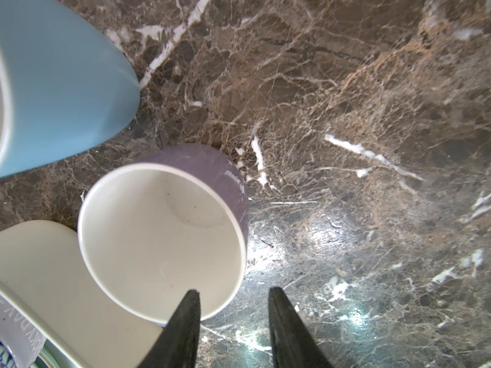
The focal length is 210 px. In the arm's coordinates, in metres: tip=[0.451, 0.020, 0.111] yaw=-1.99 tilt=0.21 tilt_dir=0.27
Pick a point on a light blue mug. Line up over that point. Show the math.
Light blue mug: at (39, 85)
Going straight down, the gripper lands at: (235, 282)
Error right in the picture ≈ -0.070 m
Error up in the picture ≈ 0.085 m
Picture right, in the arm's axes = (cos(yaw), sin(yaw)) = (cos(-1.99), sin(-1.99)) = (-0.407, -0.913)
Picture up, in the arm's axes = (-sin(yaw), cos(yaw)) = (0.913, -0.407)
Move = error right × picture right + error up × picture up = -0.070 × (-0.407, -0.913) + 0.085 × (0.913, -0.407) = (0.106, 0.029) m
Target = tip + move = (0.451, 0.020) + (0.106, 0.029) = (0.557, 0.049) m
Length of the move = √(0.106² + 0.029²) = 0.110 m
Lined up before moving (within 0.02 m)? 0.110 ≥ 0.02, so no
